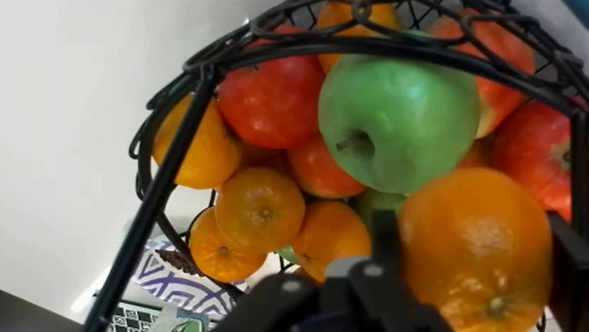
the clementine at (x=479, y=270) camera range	13 cm.
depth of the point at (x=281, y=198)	33 cm.
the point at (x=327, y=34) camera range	22 cm.
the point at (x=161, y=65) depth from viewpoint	41 cm.
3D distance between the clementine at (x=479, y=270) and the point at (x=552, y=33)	22 cm.
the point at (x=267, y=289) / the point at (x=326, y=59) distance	19 cm.
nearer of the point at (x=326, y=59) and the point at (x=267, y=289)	The point at (x=267, y=289).
